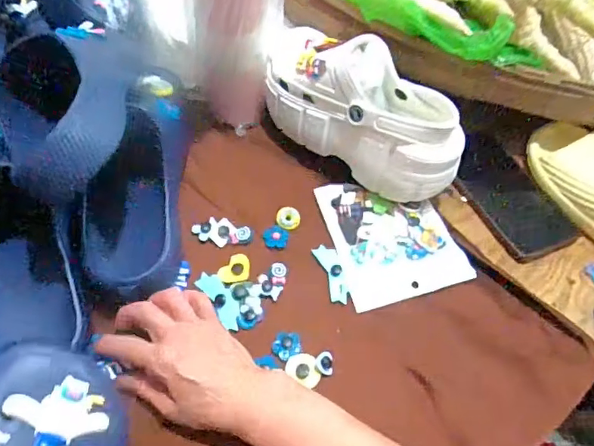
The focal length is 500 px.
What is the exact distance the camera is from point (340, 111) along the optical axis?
48.6 cm

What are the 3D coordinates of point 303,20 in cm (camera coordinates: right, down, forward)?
(0.7, -22.6, 55.2)

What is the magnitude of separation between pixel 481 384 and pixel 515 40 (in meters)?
0.34

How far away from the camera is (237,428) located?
35.3cm

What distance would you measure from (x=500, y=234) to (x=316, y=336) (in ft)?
0.72

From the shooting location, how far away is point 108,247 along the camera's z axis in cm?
43.4

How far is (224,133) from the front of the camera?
0.57m

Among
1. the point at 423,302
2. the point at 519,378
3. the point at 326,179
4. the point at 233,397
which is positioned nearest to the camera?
the point at 233,397

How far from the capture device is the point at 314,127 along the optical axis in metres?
0.52

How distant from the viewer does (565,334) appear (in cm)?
42.7

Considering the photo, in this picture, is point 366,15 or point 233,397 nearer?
point 233,397

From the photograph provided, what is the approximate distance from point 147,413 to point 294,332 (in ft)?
0.44

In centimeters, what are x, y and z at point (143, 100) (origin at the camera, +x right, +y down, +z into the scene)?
(-14.2, -11.3, 46.0)

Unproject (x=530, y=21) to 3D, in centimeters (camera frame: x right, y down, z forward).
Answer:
(23.7, -20.5, 50.5)

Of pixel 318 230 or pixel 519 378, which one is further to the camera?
pixel 318 230

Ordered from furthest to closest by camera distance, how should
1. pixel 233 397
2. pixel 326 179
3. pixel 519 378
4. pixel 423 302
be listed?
pixel 326 179 > pixel 423 302 > pixel 519 378 > pixel 233 397

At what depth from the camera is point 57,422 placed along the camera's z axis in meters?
0.30

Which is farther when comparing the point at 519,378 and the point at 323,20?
the point at 323,20

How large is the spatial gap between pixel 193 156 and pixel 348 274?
21.6 centimetres

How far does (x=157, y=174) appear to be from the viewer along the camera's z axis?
1.466 feet

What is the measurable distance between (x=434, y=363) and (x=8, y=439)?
0.31 meters

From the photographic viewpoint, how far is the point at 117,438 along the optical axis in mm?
321

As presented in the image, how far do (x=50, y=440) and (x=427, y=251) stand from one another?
1.121 ft
